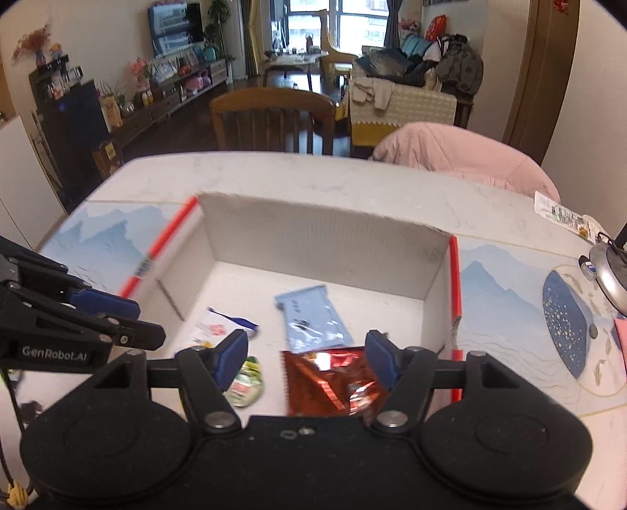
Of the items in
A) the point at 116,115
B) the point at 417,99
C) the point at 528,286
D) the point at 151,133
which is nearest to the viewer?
the point at 528,286

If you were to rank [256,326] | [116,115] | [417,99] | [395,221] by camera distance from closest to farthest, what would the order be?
1. [395,221]
2. [256,326]
3. [417,99]
4. [116,115]

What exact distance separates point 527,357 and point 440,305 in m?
0.163

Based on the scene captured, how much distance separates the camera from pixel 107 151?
1820mm

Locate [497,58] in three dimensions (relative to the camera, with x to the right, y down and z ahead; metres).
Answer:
(1.199, -1.323, 1.191)

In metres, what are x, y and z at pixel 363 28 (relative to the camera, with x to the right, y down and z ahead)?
(0.859, -3.689, 3.327)

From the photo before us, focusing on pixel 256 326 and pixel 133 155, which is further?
pixel 133 155

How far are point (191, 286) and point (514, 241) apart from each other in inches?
19.23

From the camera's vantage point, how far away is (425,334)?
0.927 ft

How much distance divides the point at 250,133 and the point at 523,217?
0.911m

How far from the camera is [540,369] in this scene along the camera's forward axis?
0.255 m

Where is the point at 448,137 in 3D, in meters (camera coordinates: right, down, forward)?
(0.348, -0.319, 0.611)

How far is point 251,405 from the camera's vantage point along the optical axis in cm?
25.4

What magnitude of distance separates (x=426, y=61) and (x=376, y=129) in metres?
0.694

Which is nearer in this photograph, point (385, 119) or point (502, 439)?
point (502, 439)

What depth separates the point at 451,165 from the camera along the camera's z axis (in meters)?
0.617

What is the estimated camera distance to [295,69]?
9.297 feet

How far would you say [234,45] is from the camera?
3420mm

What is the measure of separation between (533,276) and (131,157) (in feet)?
9.470

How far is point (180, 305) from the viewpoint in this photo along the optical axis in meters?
0.304

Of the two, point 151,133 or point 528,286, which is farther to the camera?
point 151,133

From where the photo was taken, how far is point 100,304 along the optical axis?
6.33 inches

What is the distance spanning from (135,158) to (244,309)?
259.8 centimetres
